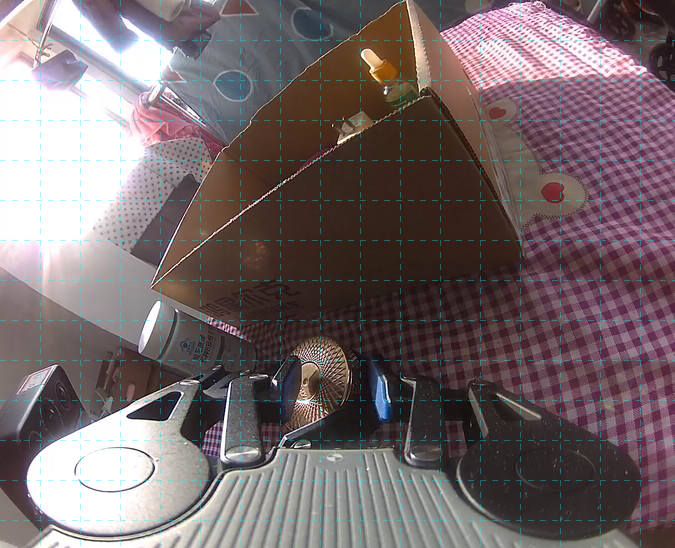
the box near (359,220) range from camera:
13.8 centimetres.
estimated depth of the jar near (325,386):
12.7 centimetres.
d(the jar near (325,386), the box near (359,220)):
7.3 centimetres.
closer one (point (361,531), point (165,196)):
Point (361,531).
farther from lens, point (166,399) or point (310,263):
Point (310,263).
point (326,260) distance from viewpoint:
17.3 centimetres.
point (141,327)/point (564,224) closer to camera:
Point (564,224).
